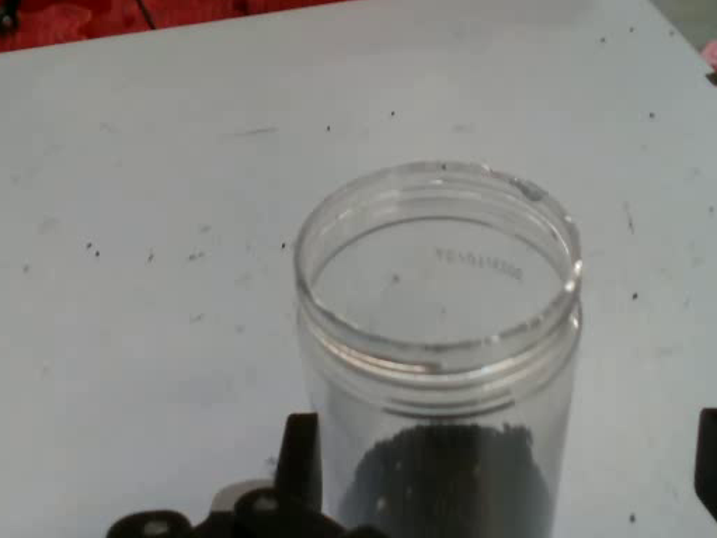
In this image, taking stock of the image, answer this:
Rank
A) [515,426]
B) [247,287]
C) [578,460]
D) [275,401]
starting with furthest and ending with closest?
[247,287]
[275,401]
[578,460]
[515,426]

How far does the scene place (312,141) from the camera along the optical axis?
555mm

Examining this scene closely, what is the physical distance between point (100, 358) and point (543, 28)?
15.97 inches

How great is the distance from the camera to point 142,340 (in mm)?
431

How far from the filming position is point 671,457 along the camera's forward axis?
352 mm

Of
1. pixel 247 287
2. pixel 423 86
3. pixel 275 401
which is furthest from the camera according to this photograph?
pixel 423 86

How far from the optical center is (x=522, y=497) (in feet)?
0.673

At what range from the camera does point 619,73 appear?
1.902 ft

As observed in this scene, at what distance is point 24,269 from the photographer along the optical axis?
1.578 feet

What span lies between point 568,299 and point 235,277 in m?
0.307

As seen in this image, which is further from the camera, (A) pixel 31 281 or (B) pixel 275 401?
(A) pixel 31 281

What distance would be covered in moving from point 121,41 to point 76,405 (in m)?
0.377

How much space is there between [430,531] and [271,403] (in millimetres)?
197

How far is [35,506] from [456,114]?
35.0 cm

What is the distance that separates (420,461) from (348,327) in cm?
3.8

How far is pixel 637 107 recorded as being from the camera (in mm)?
548

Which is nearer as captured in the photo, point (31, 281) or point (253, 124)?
point (31, 281)

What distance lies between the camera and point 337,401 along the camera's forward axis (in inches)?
7.33

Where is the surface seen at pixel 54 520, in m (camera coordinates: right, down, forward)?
(-0.128, 0.106, 0.355)

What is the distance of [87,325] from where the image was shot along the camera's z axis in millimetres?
443

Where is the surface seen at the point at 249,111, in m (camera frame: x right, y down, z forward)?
(-0.076, -0.109, 0.589)

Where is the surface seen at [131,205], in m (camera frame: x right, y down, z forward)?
(-0.139, -0.039, 0.519)

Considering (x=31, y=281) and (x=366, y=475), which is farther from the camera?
(x=31, y=281)
